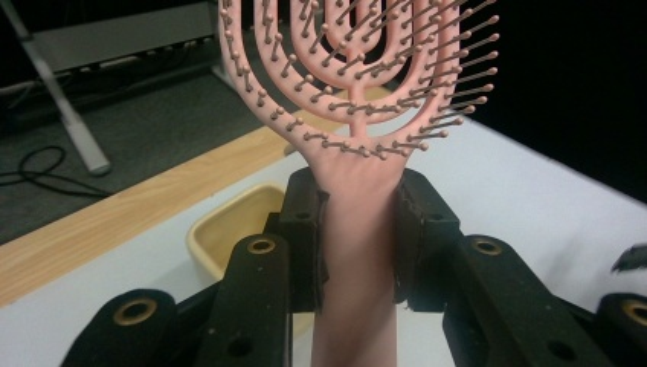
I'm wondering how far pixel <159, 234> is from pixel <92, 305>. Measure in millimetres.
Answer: roughly 86mm
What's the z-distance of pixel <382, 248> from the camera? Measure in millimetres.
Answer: roughly 94mm
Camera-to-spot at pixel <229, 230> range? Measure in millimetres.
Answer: roughly 259mm
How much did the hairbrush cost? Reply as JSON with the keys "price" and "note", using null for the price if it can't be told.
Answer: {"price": null, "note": "The photo doesn't show what the hairbrush cost, so I can't tell."}
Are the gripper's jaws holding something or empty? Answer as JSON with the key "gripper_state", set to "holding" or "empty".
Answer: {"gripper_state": "holding"}
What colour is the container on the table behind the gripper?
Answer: Pale yellow
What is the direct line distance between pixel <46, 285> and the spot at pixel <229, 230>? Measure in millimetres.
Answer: roughly 199mm
